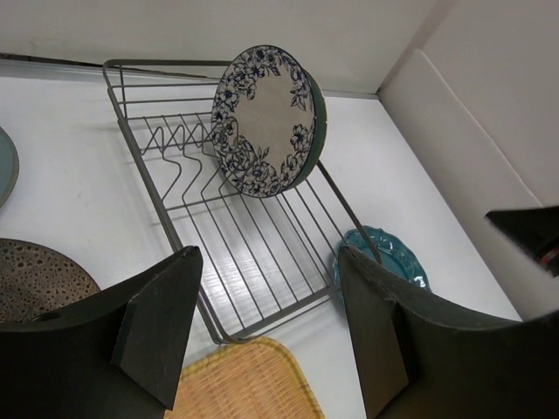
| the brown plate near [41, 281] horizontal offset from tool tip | 26 cm to the left |
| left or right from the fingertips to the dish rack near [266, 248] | left |
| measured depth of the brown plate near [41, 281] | 37 cm |
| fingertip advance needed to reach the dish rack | 21 cm |
